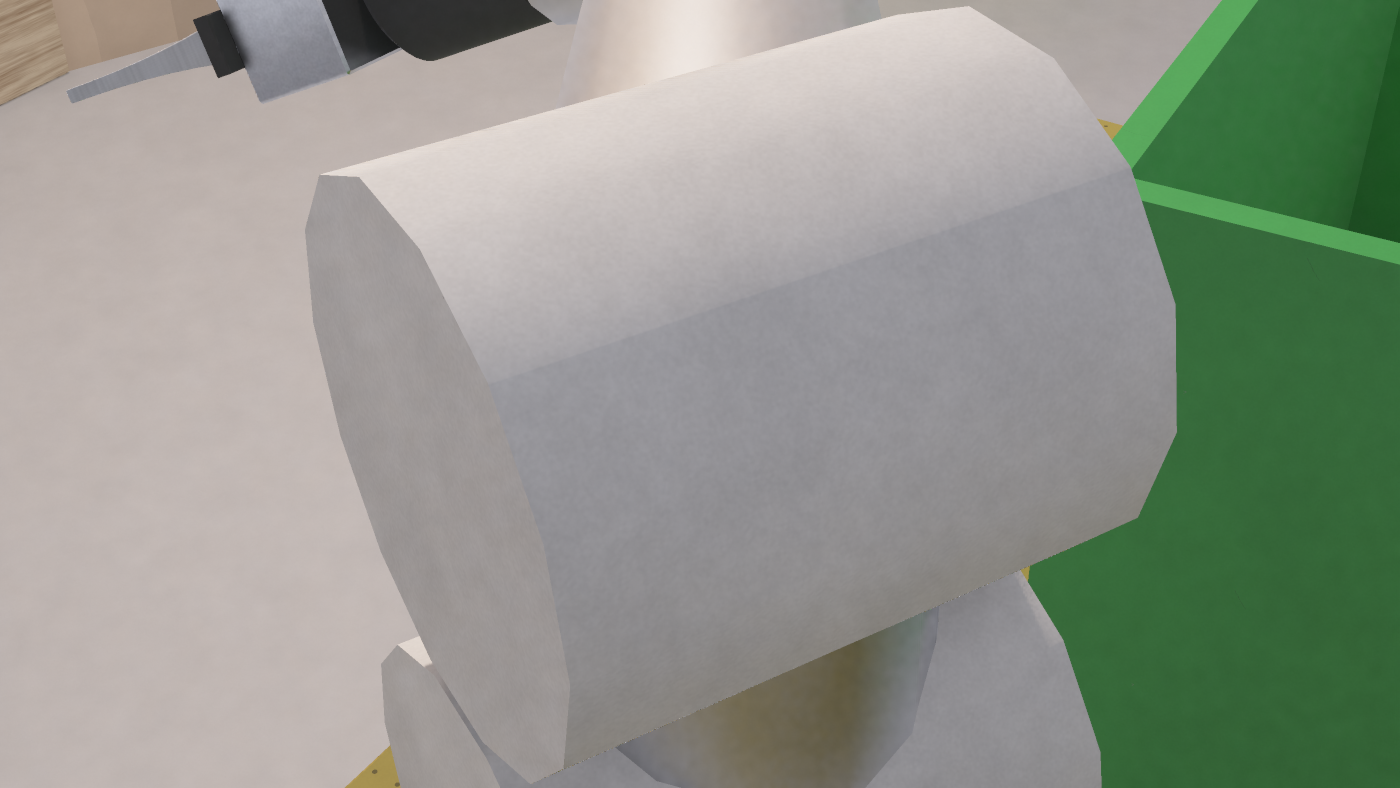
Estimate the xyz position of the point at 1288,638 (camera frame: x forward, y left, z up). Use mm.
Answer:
(425, -139, -58)

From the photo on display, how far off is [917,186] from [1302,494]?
205 mm

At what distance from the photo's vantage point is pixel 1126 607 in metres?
0.445

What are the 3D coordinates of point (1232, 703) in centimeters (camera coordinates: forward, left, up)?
(44.4, -13.2, -7.7)

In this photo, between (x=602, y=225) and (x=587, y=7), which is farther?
(x=587, y=7)

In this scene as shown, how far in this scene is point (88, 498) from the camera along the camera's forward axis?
6.117ft

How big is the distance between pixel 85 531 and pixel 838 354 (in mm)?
1730

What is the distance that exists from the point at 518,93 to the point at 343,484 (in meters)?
0.884

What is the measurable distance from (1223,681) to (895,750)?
189 millimetres

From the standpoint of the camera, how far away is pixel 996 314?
231 millimetres

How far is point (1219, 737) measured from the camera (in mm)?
452

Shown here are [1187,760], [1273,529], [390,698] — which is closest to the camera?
[390,698]

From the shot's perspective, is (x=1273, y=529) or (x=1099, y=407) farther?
(x=1273, y=529)

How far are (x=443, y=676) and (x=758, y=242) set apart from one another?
0.092m

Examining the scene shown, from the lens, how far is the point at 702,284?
218 millimetres

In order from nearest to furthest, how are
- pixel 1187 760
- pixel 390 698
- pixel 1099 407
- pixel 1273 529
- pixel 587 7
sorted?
1. pixel 1099 407
2. pixel 390 698
3. pixel 587 7
4. pixel 1273 529
5. pixel 1187 760

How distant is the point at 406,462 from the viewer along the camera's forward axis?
25.1 cm

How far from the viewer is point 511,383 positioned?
206 mm

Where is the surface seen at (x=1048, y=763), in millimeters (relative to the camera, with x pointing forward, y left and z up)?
(291, -57, -60)

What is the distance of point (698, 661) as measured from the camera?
0.227 m

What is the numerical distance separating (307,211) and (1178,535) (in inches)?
79.33

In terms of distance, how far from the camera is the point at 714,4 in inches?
12.18
